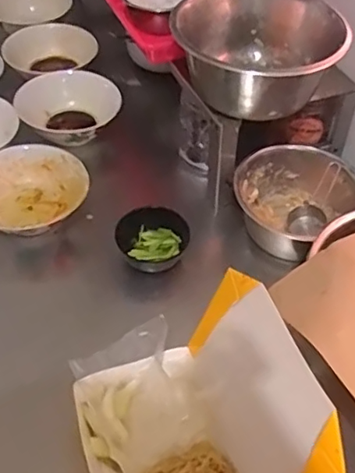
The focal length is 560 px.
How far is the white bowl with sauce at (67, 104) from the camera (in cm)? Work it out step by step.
Endpoints: (12, 104), (122, 104)
Physical span ≈ 17.1 cm
Apparent span = 122 − 12 = 110 px
Distance = focal length × physical span / apparent span = 560 × 17.1 / 110 = 87.1 cm
